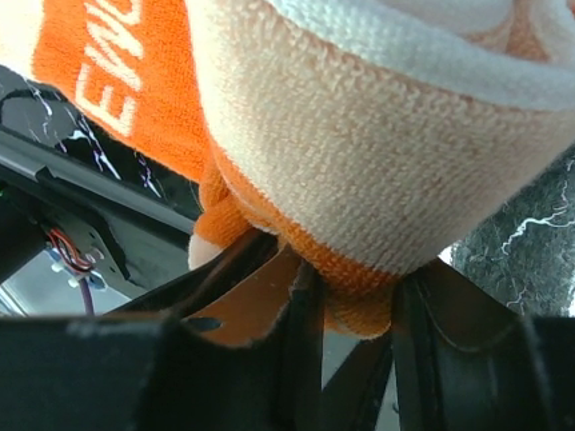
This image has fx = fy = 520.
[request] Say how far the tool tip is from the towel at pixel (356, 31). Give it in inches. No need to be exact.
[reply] 3
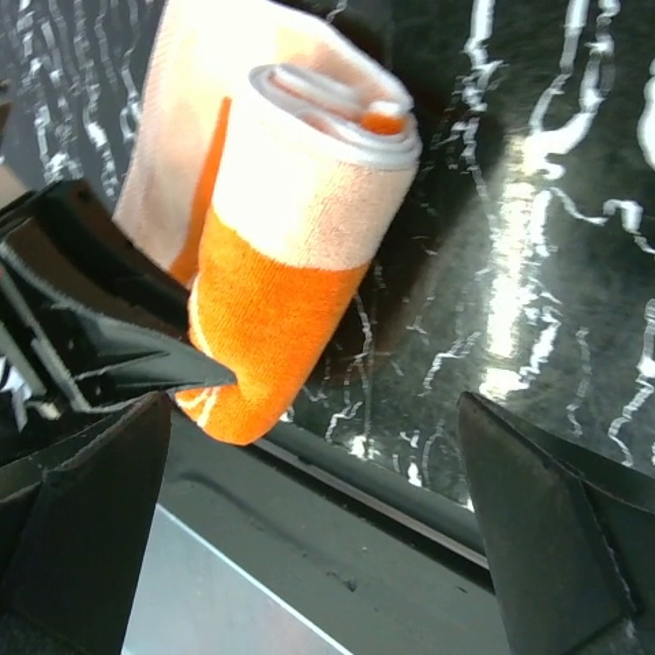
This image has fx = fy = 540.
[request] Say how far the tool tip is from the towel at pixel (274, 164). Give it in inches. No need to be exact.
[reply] 4
